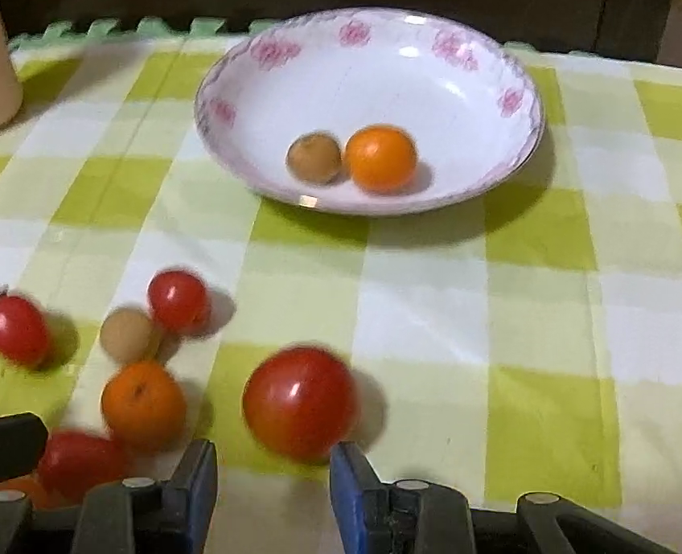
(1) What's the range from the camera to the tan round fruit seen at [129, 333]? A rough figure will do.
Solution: around 23 centimeters
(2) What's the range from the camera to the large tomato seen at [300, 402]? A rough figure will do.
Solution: around 19 centimeters
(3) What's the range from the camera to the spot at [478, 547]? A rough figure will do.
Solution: around 9 centimeters
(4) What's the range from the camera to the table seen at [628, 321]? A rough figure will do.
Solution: around 25 centimeters
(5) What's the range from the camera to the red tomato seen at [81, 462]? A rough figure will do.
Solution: around 19 centimeters
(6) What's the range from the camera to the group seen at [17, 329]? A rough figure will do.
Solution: around 22 centimeters
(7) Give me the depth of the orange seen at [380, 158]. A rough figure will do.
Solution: around 27 centimeters
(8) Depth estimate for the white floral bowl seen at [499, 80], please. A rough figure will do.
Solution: around 33 centimeters
